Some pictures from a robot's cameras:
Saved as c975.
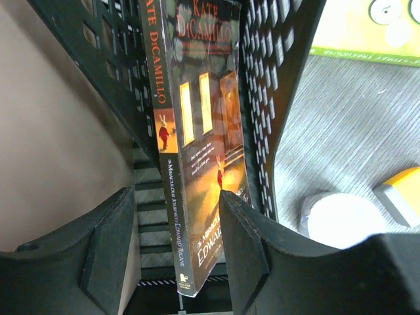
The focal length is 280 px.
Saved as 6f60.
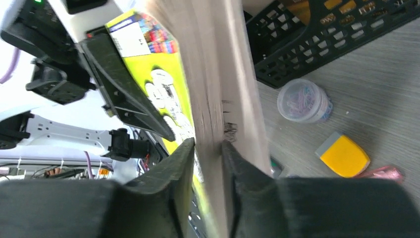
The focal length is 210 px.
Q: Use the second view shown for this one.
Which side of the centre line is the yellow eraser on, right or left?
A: Right.
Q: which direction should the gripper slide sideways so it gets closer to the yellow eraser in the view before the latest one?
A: Right.
